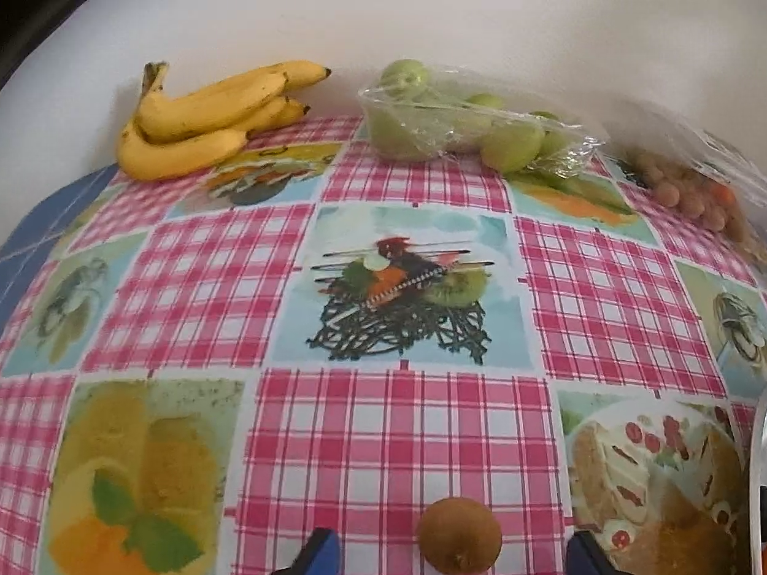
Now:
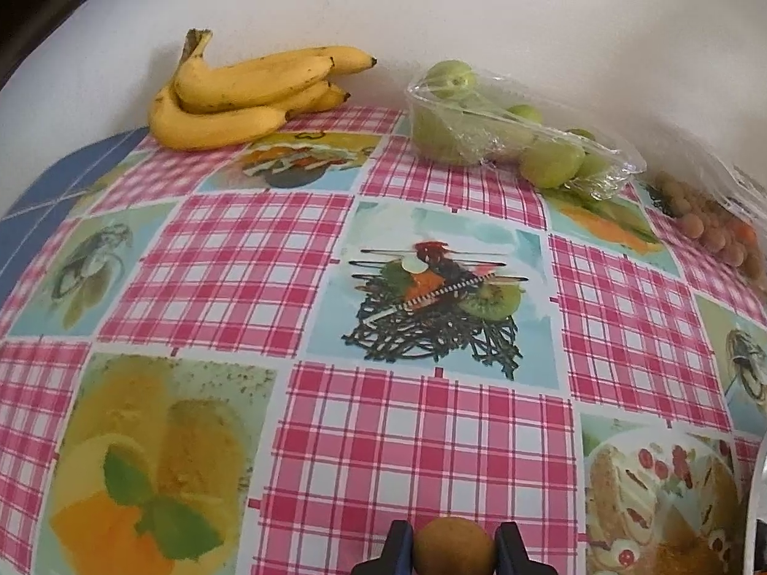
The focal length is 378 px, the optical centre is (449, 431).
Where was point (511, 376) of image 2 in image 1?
[480, 360]
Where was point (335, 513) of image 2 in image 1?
[307, 515]
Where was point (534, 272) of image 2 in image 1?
[499, 255]
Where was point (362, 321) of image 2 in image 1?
[325, 323]
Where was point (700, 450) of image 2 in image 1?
[694, 418]
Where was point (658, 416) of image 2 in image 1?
[645, 388]
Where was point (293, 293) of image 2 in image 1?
[259, 304]
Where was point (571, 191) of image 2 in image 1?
[535, 172]
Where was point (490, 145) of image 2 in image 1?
[446, 136]
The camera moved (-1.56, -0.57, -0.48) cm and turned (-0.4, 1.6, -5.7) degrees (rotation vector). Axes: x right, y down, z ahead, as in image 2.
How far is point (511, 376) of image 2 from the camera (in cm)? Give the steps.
Same point in image 1: (480, 360)
Lens distortion: small
With the camera's turn undone = (480, 360) rotated by (0.4, -1.6, 5.7) degrees = (476, 360)
Disparity in x = 476 - 511 = -35 px
Pixels from centre = 476 - 449 = 27 px
Depth = (focal length * move right - pixels from centre * move ahead) / disparity = (378 * (-1.56) - 27 * (-0.48)) / (-35) = (-589.68 - (-12.96)) / (-35) = -576.72 / (-35) = 16.5 cm
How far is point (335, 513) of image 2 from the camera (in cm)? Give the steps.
Same point in image 1: (307, 515)
Lens distortion: too large to triangulate
Depth by eye: about 12.9 cm
